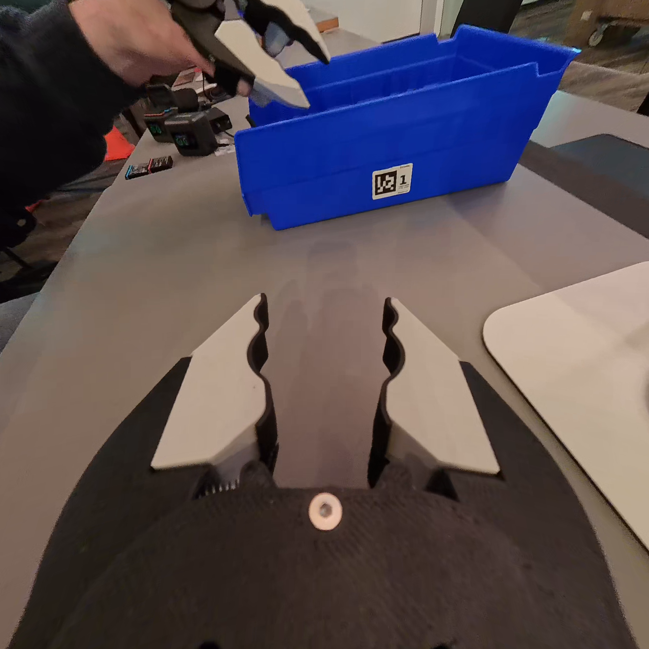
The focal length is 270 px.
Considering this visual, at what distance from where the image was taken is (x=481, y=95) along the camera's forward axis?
0.735 ft

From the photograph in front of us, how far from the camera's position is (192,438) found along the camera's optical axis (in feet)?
0.216

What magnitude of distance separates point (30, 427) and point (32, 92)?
0.308m

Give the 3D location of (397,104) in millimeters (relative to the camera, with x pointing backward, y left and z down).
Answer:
(-221, -59, -178)

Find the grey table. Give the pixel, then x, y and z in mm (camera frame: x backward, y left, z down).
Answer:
(158, 281), at (-292, 178, -47)

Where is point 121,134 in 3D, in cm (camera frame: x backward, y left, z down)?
(-268.2, 199.9, -187.3)

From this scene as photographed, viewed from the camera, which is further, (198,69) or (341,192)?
(198,69)

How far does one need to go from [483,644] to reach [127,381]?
254 mm

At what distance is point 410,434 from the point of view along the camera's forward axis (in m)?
0.067

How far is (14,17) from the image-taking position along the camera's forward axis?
24.3cm

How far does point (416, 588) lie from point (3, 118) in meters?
0.453

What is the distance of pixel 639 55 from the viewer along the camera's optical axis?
88.60 inches

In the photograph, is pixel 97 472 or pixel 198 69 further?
pixel 198 69

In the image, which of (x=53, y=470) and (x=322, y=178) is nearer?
(x=53, y=470)

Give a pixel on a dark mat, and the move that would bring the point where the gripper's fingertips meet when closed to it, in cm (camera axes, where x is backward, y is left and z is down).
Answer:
(597, 158), offset (-14.7, -30.0, -16.8)

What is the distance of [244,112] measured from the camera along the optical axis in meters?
0.669

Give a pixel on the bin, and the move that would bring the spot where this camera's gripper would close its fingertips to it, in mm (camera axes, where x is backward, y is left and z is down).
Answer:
(316,165), offset (-101, 8, -134)

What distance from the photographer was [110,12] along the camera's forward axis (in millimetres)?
243

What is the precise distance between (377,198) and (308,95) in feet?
0.671

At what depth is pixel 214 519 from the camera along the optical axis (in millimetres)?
48
